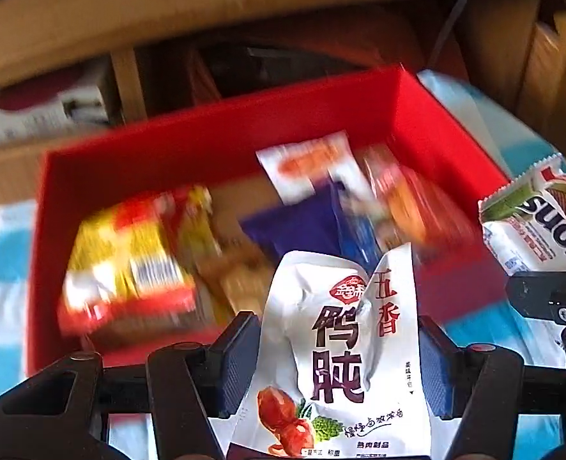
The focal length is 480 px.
Q: What's the depth of the white pouch at x=346, y=360 in this frame, in meters?
A: Relative to the camera, the white pouch at x=346, y=360 sits at a depth of 0.140 m.
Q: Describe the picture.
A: A black gripper holds a white pouch with Chinese writing in front of a red box containing several colourful snack packets, with another packet at the right edge.
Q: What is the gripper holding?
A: A white snack pouch
Q: Check the photo: how much farther is the surface at x=356, y=132 than the surface at x=328, y=318, in meters?
A: Measured from the camera, the surface at x=356, y=132 sits behind the surface at x=328, y=318 by 0.228 m.
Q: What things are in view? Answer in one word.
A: Snacks
